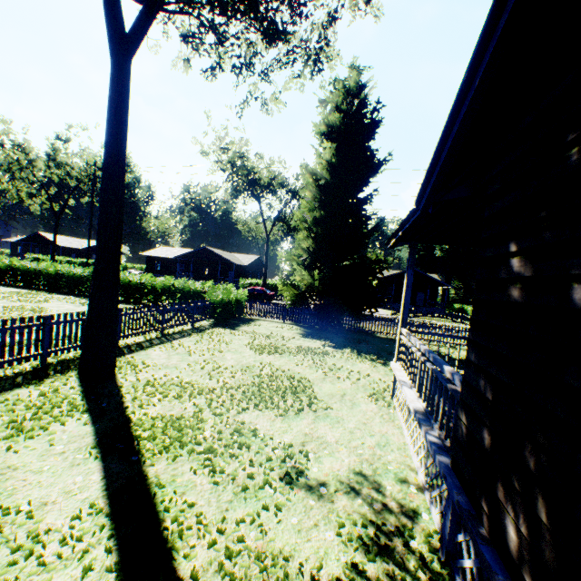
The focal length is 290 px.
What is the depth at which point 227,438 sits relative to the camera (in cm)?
537

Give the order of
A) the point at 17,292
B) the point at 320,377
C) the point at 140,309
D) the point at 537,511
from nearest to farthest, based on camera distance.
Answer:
the point at 537,511, the point at 320,377, the point at 140,309, the point at 17,292

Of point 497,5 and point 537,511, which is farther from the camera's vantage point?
point 497,5

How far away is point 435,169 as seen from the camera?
3807 millimetres

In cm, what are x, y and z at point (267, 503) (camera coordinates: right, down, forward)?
(-32, 292, 399)

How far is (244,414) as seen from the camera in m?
6.43

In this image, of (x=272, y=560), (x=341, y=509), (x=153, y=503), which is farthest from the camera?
(x=341, y=509)

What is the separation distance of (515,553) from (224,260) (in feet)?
154

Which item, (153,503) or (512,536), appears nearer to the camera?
(512,536)

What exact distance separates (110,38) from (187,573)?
36.3 ft

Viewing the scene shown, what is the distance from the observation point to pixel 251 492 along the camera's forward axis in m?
4.16

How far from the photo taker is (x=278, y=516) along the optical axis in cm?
380

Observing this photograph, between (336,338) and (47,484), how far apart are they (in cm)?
1402

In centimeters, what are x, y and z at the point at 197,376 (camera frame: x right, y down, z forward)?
(-269, 248, 838)

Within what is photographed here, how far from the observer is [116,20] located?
761cm

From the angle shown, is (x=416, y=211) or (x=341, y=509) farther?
(x=416, y=211)

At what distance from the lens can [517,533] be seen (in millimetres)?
2139

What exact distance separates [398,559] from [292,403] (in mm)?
4069

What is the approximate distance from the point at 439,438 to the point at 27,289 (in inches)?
1155

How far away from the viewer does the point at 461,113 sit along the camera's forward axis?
9.75 ft

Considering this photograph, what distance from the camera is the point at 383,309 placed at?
147 ft

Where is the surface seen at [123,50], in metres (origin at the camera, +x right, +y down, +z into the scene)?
(-4.32, -6.23, 7.53)

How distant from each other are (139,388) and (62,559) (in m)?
4.49
